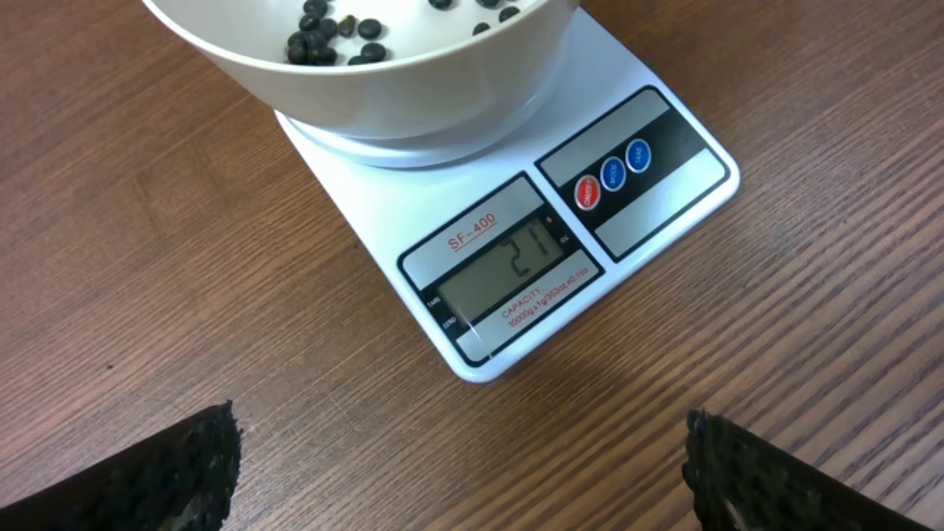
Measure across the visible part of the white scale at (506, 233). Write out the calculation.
Actual span: about 15.0 cm
Edges: (372, 256), (640, 63)
Apparent span = sqrt((640 - 372)^2 + (256 - 63)^2) = 330 px
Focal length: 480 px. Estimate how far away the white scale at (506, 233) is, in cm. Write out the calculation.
Distance = focal length * actual span / apparent span = 480 * 15.0 / 330 = 21.8 cm
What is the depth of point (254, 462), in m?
0.200
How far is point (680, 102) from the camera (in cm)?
21.5
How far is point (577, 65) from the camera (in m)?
0.220
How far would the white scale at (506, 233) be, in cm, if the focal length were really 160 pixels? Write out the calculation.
Distance = focal length * actual span / apparent span = 160 * 15.0 / 330 = 7.3 cm
